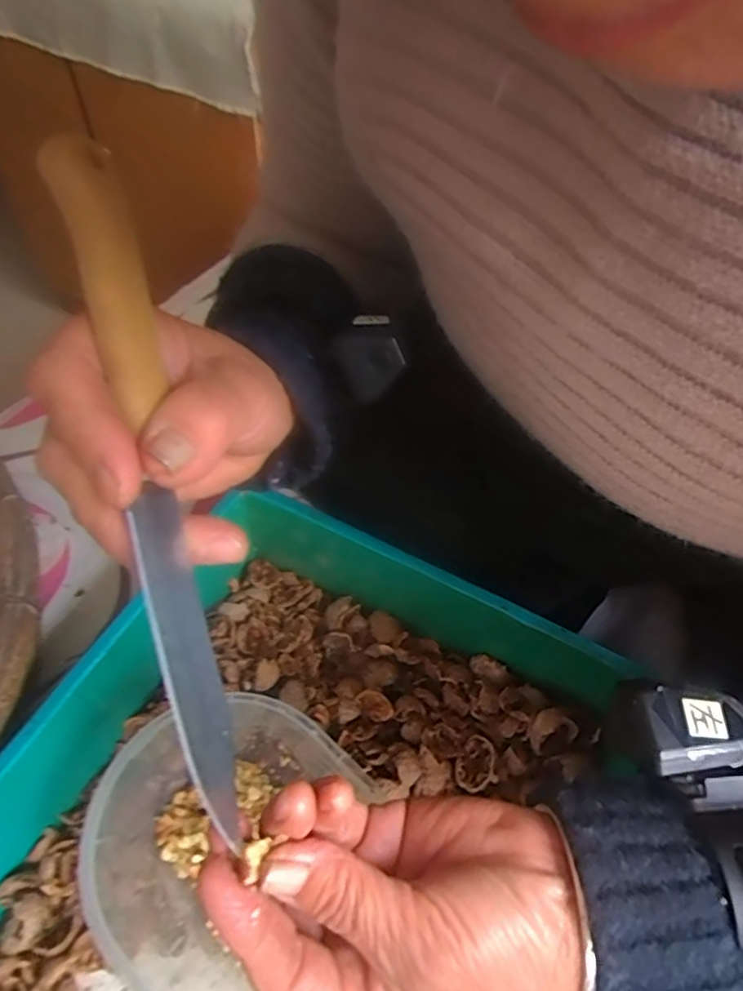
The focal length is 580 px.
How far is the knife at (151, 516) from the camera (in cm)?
16.8
